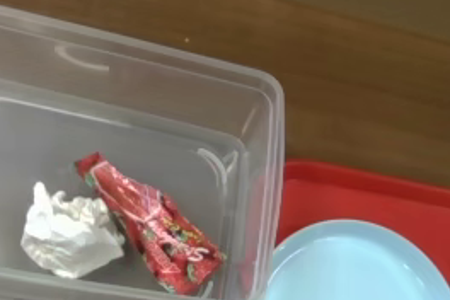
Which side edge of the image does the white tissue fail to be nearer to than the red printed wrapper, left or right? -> right
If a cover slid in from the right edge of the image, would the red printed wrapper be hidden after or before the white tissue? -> before
